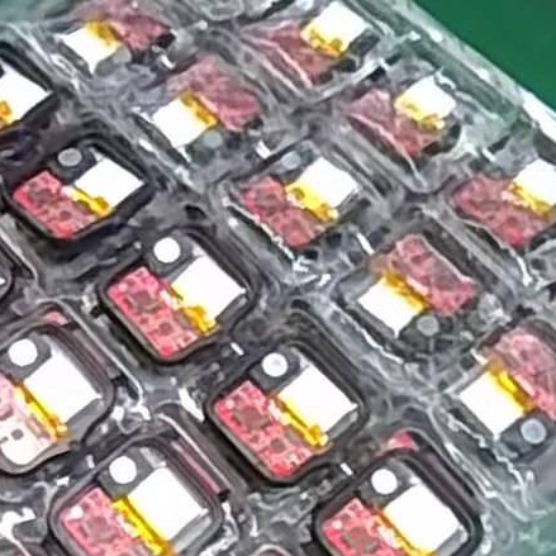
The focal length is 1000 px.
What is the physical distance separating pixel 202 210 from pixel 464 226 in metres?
0.089

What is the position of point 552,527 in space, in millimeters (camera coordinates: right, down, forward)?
(81, 74, 299)

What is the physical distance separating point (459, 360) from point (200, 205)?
0.315 ft

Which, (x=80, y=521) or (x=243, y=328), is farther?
(x=243, y=328)

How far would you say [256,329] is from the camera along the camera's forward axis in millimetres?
310

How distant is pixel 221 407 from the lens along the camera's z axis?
0.295 metres

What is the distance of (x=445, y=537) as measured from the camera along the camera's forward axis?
28.9cm

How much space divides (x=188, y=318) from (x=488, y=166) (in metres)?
0.125

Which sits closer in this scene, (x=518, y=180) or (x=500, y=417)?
(x=500, y=417)

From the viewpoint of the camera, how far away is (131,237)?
316 millimetres

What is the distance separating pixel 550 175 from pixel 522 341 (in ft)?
0.220

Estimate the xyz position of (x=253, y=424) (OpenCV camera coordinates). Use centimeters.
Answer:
(-0.7, 4.3, 29.3)

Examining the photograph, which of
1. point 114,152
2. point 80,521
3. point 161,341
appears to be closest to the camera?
point 80,521

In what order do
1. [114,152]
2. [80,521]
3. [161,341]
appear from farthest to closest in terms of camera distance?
[114,152], [161,341], [80,521]

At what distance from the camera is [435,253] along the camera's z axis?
1.127 feet

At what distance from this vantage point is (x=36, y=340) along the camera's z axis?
0.297 metres

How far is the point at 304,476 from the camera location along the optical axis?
287mm

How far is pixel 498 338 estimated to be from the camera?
0.329 m

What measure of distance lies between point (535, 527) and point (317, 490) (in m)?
0.065

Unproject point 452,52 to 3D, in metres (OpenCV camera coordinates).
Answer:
(0.062, -0.081, 0.388)

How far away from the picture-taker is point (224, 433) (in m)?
0.291

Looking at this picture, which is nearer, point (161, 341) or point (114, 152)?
point (161, 341)

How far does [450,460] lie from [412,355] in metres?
0.037
